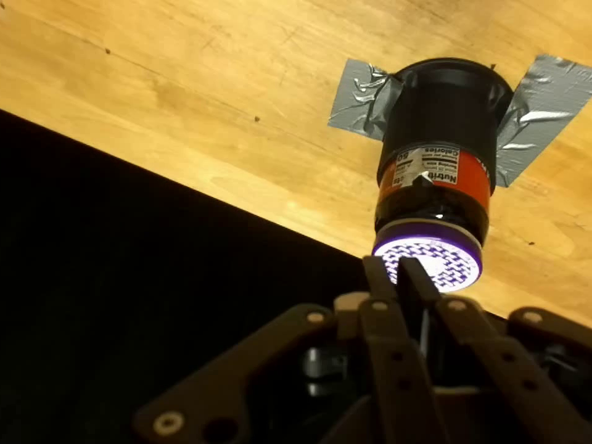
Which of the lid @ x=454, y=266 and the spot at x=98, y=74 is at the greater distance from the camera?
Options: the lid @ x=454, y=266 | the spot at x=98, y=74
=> the spot at x=98, y=74
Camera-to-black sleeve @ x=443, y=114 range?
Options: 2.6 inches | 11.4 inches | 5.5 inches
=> 11.4 inches
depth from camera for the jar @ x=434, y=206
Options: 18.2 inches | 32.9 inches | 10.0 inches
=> 10.0 inches
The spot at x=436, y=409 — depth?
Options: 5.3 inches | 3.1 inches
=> 3.1 inches
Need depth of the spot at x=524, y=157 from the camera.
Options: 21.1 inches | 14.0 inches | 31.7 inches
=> 14.0 inches
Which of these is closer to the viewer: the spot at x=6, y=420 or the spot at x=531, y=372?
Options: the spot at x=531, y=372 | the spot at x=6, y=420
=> the spot at x=531, y=372
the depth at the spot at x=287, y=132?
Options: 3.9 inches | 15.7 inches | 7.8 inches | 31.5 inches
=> 15.7 inches
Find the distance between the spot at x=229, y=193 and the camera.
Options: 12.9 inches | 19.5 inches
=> 19.5 inches
